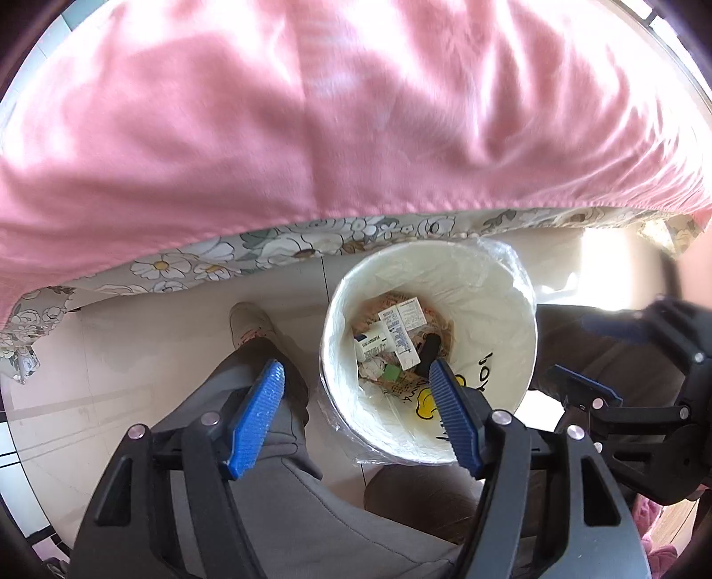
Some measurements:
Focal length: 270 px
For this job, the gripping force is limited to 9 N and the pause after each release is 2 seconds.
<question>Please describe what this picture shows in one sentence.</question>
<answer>A gripper with blue fingertips is held above a lined white bin containing some discarded items, beside a bed with pink and floral fabric.</answer>
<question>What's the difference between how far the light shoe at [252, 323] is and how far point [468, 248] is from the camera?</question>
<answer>Approximately 227 millimeters.</answer>
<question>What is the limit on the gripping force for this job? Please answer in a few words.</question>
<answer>9 N</answer>
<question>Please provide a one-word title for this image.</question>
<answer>Bin</answer>
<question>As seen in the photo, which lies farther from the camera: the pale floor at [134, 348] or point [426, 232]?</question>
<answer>The pale floor at [134, 348] is the farther one.</answer>
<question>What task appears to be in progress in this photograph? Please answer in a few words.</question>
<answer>Putting rubbish in a bin</answer>
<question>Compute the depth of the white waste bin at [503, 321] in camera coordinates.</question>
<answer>I'd estimate 325 millimeters.</answer>
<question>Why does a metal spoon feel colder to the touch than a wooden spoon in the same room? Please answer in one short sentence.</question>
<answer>Metal conducts heat away from the hand faster than wood does.</answer>
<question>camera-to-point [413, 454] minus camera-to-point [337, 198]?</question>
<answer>The gap is 105 millimeters.</answer>
